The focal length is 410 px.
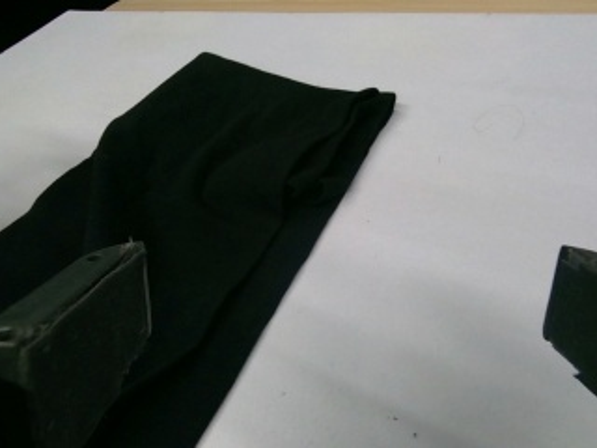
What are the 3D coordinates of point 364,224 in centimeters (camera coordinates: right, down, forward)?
(3.6, 0.0, 21.8)

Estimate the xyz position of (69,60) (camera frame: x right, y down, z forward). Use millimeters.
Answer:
(-272, -195, 485)

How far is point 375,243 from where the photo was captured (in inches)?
8.20

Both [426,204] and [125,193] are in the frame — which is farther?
[125,193]

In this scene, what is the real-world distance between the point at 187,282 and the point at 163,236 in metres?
0.042

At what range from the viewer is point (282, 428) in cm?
16.0

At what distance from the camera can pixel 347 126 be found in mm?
252

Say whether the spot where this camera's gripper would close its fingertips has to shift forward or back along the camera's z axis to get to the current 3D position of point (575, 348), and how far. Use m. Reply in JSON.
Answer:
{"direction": "back", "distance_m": 0.030}

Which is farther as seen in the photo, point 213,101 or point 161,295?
point 213,101

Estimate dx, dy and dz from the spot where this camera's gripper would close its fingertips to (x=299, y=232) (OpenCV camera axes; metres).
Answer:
(-0.010, -0.002, 0.111)

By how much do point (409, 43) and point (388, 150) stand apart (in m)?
0.133

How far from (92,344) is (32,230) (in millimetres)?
250

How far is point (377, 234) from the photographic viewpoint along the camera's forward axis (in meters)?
0.212

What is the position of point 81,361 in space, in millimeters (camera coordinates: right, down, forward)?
(-35, 22, 65)

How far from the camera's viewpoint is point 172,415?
17.2 cm

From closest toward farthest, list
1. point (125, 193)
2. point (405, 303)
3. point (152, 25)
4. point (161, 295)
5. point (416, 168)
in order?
point (405, 303)
point (161, 295)
point (416, 168)
point (125, 193)
point (152, 25)

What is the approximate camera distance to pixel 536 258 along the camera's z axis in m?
0.180

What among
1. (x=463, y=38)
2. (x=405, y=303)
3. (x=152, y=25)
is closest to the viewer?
(x=405, y=303)

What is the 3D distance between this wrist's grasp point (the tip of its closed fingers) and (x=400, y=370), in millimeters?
80

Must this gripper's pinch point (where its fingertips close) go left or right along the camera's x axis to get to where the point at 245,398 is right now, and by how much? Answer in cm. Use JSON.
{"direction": "left", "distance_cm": 3.3}

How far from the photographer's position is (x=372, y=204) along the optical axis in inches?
8.90

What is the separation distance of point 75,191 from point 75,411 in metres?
0.265

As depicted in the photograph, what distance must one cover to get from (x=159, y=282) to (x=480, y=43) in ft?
0.936

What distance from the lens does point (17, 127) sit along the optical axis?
39.7cm

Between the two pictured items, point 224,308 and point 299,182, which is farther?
point 299,182

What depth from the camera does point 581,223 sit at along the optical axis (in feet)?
0.610

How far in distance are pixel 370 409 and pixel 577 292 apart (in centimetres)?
10.0
